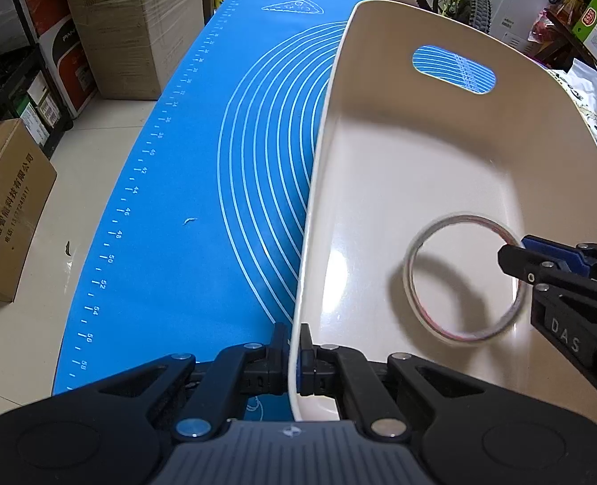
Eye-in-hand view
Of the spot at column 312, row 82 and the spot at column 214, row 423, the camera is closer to the spot at column 214, row 423.
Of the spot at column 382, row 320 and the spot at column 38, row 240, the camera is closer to the spot at column 382, row 320.
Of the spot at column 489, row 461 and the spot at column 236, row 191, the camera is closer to the spot at column 489, row 461.
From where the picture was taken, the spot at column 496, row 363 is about 20.5 centimeters away.
